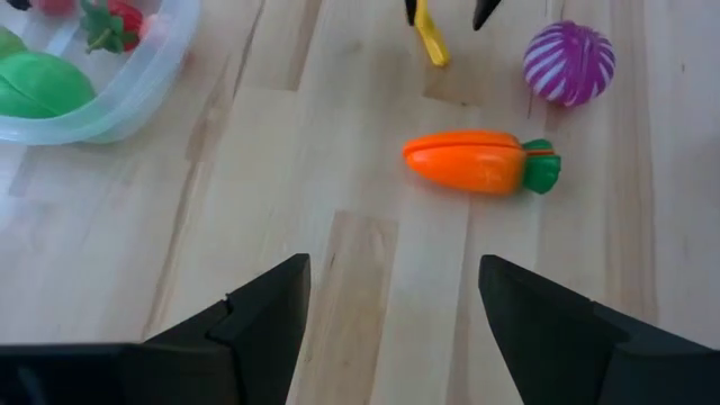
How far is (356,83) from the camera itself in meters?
0.261

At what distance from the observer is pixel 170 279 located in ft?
0.747

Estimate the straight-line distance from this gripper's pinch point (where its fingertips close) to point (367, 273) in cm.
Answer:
12.2

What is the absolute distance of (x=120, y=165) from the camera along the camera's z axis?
0.805ft

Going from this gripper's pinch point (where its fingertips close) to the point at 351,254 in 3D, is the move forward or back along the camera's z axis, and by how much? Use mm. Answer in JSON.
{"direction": "forward", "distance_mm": 122}

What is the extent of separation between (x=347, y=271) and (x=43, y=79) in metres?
0.213

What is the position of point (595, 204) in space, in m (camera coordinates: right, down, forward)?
(0.155, -0.001, 0.241)

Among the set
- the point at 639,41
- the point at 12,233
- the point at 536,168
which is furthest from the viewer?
the point at 639,41

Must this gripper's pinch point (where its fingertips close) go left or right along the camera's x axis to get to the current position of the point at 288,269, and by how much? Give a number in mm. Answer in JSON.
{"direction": "left", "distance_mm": 29}

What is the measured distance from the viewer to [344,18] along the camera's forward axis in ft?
0.900

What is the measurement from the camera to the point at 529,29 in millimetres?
274

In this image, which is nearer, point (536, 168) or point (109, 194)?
point (536, 168)

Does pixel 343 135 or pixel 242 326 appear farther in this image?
pixel 343 135

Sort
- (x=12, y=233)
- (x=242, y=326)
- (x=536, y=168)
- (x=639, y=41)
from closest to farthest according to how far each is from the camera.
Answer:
1. (x=242, y=326)
2. (x=536, y=168)
3. (x=12, y=233)
4. (x=639, y=41)

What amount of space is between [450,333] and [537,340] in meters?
0.152

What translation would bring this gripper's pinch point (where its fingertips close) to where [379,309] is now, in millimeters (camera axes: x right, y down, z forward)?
(0, 45, 114)

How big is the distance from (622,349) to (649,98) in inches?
11.09

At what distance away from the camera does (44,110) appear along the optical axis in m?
0.213

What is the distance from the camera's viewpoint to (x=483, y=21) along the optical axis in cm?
24.5

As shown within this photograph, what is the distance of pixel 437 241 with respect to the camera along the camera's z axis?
0.768ft

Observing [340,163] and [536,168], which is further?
[340,163]

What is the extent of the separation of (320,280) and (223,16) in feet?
0.694

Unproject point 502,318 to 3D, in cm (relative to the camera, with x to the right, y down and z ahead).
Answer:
(3.5, 2.9, 9.3)

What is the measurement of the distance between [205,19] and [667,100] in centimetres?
34.6

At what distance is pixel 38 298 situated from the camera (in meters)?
0.225

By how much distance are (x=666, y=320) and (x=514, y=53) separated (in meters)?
0.204

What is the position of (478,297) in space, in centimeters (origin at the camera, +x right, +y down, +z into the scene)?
(7.2, 5.7, 22.6)
